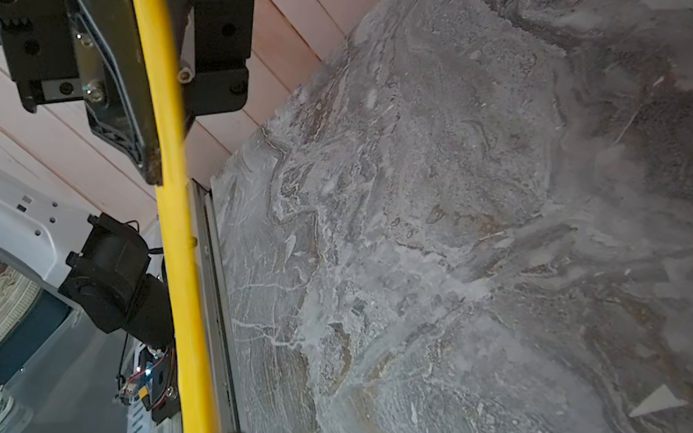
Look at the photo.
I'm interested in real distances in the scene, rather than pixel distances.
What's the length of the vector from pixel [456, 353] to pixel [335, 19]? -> approx. 53 centimeters
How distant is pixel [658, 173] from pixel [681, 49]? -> approx. 9 centimeters
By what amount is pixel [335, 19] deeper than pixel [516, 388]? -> approx. 41 centimeters
